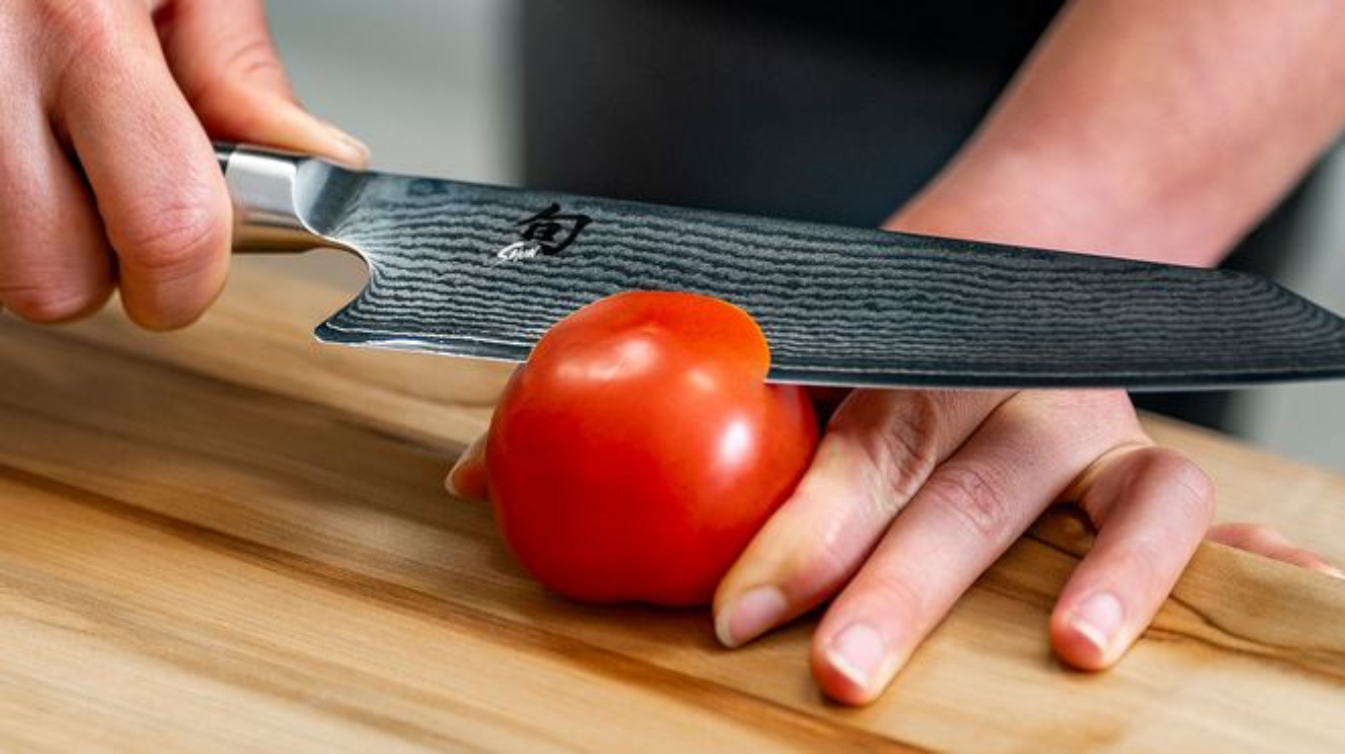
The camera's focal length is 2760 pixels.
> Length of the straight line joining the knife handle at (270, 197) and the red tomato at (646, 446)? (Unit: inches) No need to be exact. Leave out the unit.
5
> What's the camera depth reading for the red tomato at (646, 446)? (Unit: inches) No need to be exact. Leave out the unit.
20
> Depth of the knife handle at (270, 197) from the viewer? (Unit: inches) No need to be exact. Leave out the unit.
24
